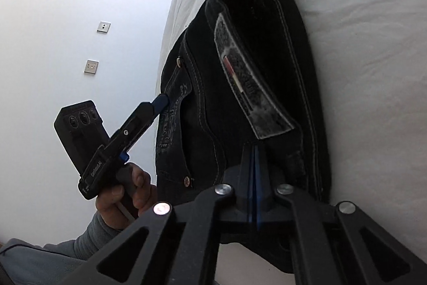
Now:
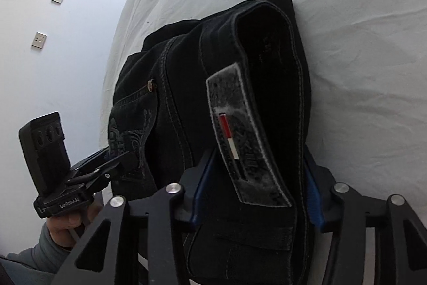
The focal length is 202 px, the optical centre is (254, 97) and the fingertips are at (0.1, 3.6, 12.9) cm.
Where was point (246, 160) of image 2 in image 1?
[247, 89]
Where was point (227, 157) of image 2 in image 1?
[237, 95]
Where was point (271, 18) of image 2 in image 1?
out of view
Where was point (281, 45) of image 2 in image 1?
out of view
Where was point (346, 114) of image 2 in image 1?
[333, 33]
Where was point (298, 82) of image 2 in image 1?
[278, 14]
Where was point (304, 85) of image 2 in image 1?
[284, 14]
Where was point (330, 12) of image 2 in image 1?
out of view
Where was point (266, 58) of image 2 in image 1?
[255, 7]
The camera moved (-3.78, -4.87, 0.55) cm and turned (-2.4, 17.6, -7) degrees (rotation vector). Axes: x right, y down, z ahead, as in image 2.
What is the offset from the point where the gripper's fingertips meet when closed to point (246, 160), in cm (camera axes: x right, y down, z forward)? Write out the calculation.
In image 1: (247, 89)
Lens distortion: small
Corrected for the turn = (247, 89) rotated by (2.4, -17.6, 7) degrees = (184, 75)
Disparity in y = 75 - 160 = -85 px
Pixels from centre = 75 - 97 = -22 px
Depth = (focal length · move down - pixels from centre · move ahead) / disparity = (202 · (-4.87) - (-22) · 0.55) / (-85) = (-983.74 - (-12.1)) / (-85) = -971.64 / (-85) = 11.4 cm
Right of the camera ≈ -0.5 cm
Down from the camera ≈ 3.7 cm
From the fingertips = (right, down, depth) - fingertips = (-0.5, 3.7, 11.4) - (0.1, 3.6, 12.9) = (-0.6, 0.1, -1.5) cm
Would the fingertips close on that exact spot? yes
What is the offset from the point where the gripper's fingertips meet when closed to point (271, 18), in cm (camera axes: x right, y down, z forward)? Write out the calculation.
In image 1: out of view, so can't triangulate
Estimated depth ≈ 11.4 cm
Right of the camera ≈ 1.0 cm
Down from the camera ≈ -4.7 cm
From the fingertips = (right, down, depth) - fingertips = (1.0, -4.7, 11.4) - (0.1, 3.6, 12.9) = (0.9, -8.3, -1.5) cm
Would the fingertips close on that exact spot? no
